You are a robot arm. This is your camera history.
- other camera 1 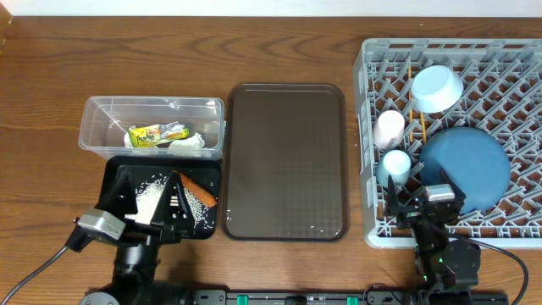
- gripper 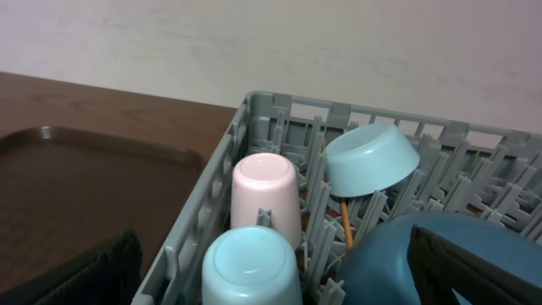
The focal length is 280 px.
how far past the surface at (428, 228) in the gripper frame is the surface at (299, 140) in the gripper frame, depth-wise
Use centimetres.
26.0
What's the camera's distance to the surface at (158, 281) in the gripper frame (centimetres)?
15.9
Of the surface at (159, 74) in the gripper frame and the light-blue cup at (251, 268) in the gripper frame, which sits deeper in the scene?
surface at (159, 74) in the gripper frame
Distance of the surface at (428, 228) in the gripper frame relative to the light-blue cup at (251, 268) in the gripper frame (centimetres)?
14.2
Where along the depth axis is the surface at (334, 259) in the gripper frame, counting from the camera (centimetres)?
27.5
